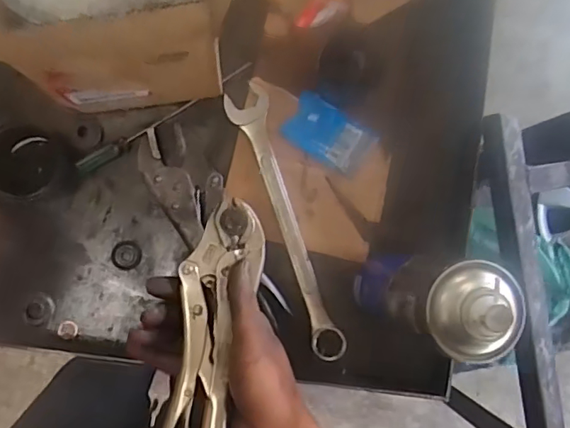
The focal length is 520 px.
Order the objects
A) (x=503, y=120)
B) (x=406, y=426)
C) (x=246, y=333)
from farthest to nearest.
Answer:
(x=406, y=426)
(x=503, y=120)
(x=246, y=333)

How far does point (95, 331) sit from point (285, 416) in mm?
219

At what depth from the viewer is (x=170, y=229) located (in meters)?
0.50

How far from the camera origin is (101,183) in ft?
1.61

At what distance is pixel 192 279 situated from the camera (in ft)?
1.27

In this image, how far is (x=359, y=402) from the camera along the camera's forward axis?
135.5cm

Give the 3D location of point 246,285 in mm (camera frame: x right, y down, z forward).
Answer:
(-28, 52, 379)

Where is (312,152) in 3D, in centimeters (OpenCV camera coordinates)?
(2.7, -6.0, 51.1)

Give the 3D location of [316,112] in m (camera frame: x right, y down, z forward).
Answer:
(0.031, -0.100, 0.514)

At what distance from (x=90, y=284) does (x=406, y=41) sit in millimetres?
383

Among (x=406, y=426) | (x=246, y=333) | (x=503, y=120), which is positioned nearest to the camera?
(x=246, y=333)

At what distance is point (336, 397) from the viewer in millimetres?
1337

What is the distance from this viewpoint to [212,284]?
1.280ft

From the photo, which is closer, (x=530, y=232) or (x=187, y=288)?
(x=187, y=288)

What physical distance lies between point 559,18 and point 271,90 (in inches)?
56.18

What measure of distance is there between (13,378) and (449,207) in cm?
118.6

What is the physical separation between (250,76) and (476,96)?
21.6 centimetres

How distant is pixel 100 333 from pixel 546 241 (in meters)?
0.97

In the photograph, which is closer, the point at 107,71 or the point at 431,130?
the point at 107,71

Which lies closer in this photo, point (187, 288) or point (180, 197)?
point (187, 288)

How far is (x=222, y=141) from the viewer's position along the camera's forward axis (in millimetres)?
508

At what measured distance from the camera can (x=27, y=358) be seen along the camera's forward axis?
4.130 feet

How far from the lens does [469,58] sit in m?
0.50
